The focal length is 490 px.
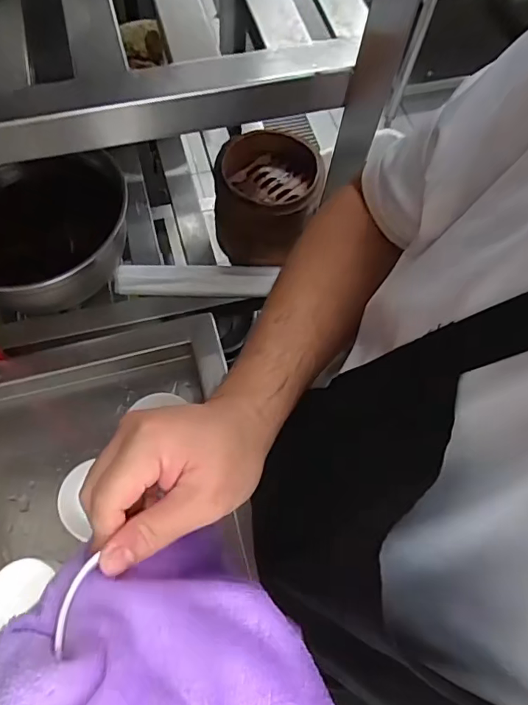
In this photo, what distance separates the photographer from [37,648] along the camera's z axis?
0.210 metres

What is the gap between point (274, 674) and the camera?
0.235 metres

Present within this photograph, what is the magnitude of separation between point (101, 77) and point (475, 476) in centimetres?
40.9

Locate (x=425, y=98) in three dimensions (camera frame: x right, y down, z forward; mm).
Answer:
(625, -998, 2052)

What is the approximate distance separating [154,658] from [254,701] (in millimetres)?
55

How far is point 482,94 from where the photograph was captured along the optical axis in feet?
0.862

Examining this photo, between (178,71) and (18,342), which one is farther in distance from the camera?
(18,342)

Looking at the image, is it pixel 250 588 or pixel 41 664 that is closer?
pixel 41 664

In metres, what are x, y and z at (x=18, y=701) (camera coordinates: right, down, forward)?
(-0.103, 0.146, 0.187)

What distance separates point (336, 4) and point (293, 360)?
329 mm

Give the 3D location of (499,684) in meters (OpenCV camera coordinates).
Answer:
(0.095, 0.136, 0.199)

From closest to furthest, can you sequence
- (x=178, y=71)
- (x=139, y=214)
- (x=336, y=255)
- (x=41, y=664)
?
(x=41, y=664)
(x=336, y=255)
(x=178, y=71)
(x=139, y=214)

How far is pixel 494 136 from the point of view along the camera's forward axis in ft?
0.826

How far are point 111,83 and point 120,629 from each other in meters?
0.399

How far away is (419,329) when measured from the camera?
10.32 inches

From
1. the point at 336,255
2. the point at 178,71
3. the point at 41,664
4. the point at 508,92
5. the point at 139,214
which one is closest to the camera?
the point at 41,664

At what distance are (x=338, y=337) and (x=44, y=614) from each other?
0.268m

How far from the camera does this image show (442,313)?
0.810 ft

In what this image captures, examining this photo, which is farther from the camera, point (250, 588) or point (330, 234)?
point (330, 234)

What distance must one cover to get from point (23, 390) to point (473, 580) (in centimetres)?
55.7

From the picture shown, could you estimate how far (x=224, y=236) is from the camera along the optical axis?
0.685m

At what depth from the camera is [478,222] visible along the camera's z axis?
25.5cm

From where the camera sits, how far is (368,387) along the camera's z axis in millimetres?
301
